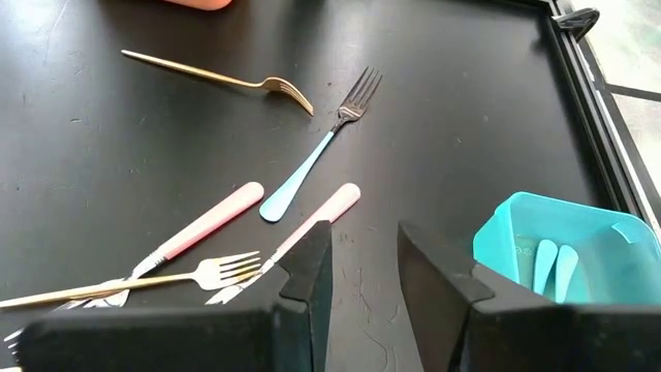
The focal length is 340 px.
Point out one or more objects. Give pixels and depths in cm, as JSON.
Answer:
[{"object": "teal bin", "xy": [559, 243], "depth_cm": 32.3}]

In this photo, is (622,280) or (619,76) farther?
(619,76)

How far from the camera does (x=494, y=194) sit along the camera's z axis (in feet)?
1.16

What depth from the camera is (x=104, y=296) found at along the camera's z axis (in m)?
0.25

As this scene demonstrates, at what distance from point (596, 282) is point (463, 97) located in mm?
241

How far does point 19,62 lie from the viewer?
0.34 metres

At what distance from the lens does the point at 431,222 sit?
0.33 m

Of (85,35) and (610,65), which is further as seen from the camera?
(610,65)

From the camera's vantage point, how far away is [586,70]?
1.533 feet

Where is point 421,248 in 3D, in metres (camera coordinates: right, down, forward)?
(0.023, 0.015, 0.082)

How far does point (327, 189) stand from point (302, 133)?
0.224ft

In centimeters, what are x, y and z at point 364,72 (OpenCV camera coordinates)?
(4.3, -13.9, 40.8)

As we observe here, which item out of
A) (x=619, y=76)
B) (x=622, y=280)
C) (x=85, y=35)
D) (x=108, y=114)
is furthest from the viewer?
(x=619, y=76)

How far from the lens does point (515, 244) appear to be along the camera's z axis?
32.3cm

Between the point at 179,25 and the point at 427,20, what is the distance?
1.105ft

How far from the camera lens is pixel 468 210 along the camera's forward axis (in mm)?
340

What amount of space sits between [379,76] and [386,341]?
0.29 metres

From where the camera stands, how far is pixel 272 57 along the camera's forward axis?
39.8cm
